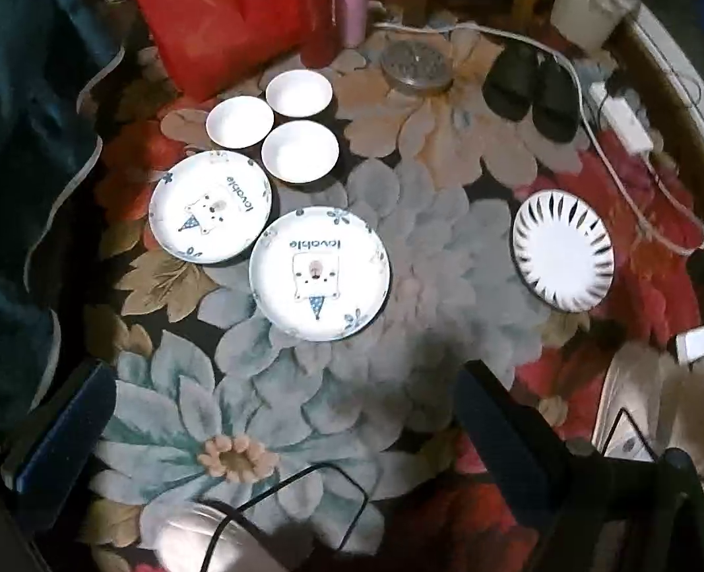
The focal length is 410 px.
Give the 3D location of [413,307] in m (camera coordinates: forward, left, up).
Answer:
(0.557, -0.085, -0.030)

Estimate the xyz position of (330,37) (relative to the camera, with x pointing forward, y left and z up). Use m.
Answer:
(0.633, 0.024, 0.443)

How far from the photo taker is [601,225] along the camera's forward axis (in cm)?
58.3

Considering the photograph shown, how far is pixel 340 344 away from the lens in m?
0.54

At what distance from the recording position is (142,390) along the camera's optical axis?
0.49 metres

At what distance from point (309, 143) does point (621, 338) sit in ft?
1.97

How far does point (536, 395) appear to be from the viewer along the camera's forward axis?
0.53 m

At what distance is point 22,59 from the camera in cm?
28.7

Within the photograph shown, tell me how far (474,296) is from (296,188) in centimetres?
31.1

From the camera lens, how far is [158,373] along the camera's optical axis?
0.50 m

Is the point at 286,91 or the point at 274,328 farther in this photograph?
the point at 286,91

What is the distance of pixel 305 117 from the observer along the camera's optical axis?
592 mm

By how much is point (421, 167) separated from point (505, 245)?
181mm

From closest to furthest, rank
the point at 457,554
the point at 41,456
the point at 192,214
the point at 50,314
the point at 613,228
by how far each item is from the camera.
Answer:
the point at 41,456 → the point at 50,314 → the point at 457,554 → the point at 192,214 → the point at 613,228

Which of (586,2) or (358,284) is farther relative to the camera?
(586,2)

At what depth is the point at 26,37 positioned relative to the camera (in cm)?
28.5

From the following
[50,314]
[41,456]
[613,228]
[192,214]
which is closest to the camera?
[41,456]

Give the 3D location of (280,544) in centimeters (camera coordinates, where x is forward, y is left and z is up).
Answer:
(44.5, 7.8, -33.9)

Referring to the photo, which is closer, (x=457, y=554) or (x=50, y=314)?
(x=50, y=314)

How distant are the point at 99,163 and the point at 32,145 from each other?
267mm

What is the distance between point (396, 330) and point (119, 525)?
1.570ft

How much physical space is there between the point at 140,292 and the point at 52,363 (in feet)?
0.61

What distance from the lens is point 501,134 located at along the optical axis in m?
0.66
